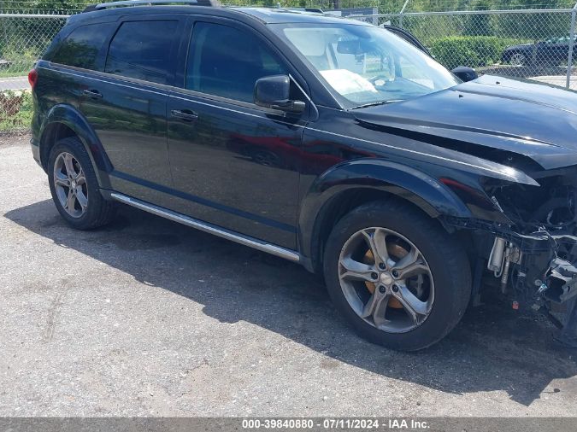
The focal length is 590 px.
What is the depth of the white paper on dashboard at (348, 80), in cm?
385.5
